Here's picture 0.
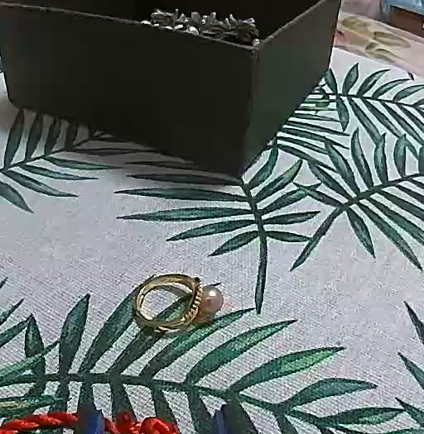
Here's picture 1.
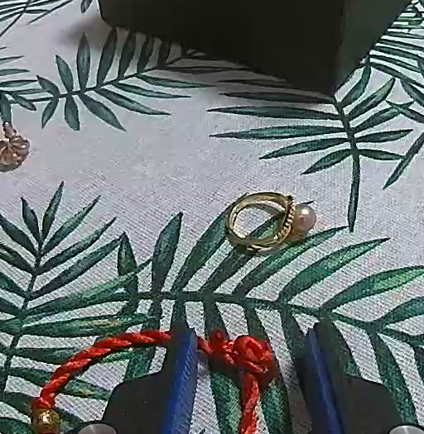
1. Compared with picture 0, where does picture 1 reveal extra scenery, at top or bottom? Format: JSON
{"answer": "bottom"}
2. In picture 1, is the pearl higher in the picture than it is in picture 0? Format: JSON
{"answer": "yes"}
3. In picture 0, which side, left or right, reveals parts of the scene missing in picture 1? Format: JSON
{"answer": "right"}
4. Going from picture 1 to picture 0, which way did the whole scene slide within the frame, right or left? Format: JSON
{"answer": "left"}
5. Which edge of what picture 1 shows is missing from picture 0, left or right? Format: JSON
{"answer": "left"}
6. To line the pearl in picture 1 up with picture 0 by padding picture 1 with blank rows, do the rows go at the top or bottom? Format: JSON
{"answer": "top"}
